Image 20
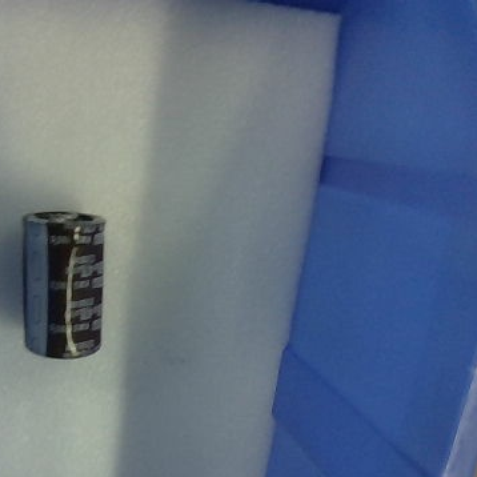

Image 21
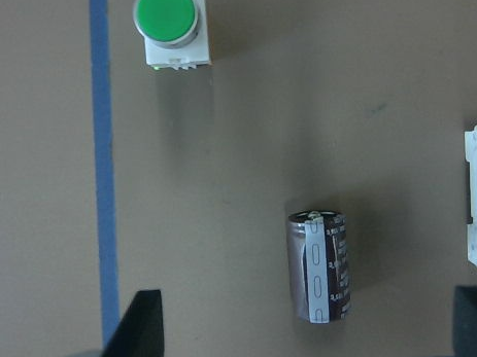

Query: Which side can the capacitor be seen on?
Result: right
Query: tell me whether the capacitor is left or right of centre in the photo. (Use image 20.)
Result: left
